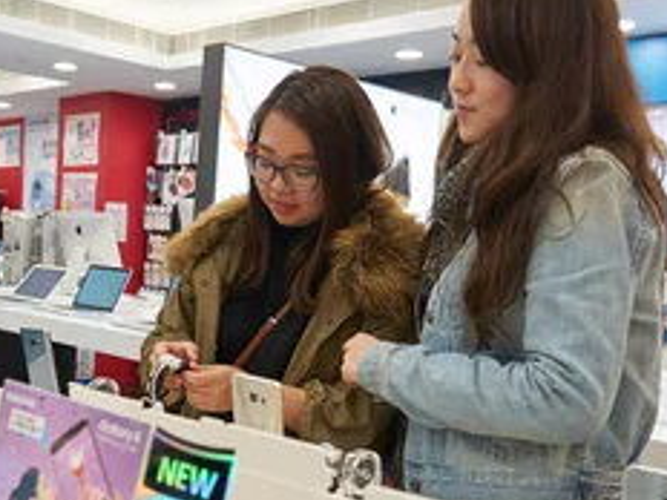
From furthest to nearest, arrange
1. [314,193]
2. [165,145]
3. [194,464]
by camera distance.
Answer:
[165,145]
[314,193]
[194,464]

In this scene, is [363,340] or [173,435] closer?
[173,435]

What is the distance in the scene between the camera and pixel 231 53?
3575 millimetres

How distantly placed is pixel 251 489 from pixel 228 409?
610 millimetres

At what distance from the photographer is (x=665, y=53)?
21.0 feet

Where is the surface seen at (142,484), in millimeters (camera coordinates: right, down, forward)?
(-170, 209, 741)

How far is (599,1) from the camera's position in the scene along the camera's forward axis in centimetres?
121

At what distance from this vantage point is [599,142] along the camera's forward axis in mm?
1186

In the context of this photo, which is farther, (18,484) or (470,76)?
(470,76)

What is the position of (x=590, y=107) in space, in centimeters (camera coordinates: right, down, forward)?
(30, -17, 119)

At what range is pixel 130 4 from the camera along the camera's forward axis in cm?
713

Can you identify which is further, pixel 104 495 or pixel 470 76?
pixel 470 76

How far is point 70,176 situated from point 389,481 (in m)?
8.82

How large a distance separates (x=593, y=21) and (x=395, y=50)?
581cm

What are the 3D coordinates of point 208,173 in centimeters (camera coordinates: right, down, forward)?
(-52, -31, 350)

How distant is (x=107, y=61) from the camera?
745 centimetres

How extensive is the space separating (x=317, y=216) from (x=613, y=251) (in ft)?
1.92

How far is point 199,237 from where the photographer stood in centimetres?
164

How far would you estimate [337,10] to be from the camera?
691 cm

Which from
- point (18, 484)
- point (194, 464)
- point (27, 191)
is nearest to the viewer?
point (194, 464)

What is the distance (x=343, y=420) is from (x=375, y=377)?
198mm

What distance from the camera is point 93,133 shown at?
9.26m

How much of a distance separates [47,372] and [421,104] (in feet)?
13.7
